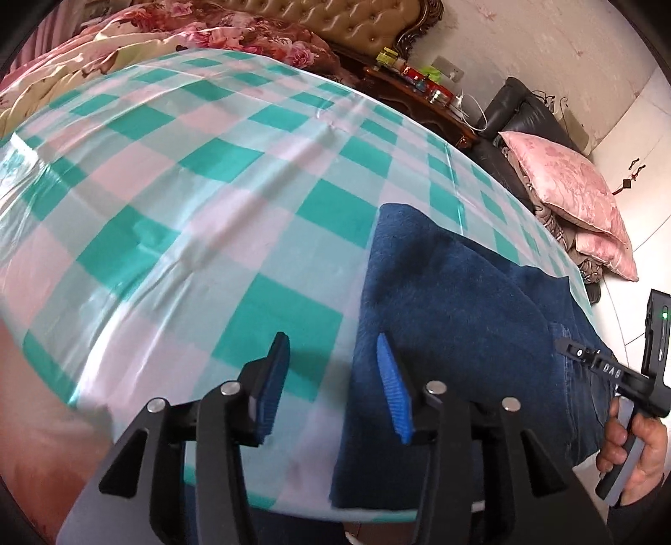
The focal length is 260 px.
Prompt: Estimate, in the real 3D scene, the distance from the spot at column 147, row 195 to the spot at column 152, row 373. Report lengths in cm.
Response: 12.0 cm

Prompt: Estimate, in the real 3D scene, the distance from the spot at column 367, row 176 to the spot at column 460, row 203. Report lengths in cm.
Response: 14.7 cm

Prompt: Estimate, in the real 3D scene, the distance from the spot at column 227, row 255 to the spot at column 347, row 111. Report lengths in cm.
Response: 32.3 cm

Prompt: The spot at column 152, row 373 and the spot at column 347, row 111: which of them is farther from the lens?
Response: The spot at column 347, row 111

